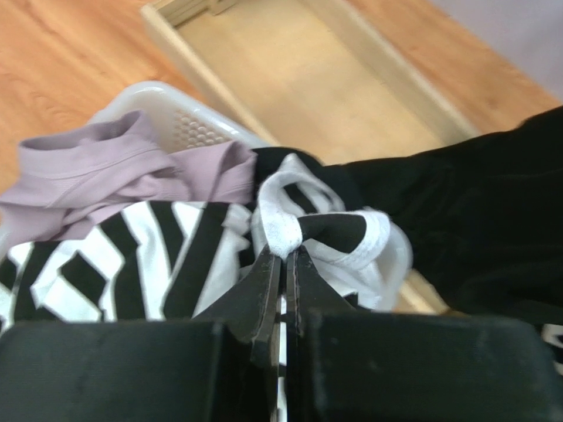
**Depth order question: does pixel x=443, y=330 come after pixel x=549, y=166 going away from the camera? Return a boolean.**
false

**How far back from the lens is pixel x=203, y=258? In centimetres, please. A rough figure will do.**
26

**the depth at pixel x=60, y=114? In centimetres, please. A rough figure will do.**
48

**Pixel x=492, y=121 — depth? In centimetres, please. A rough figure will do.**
57

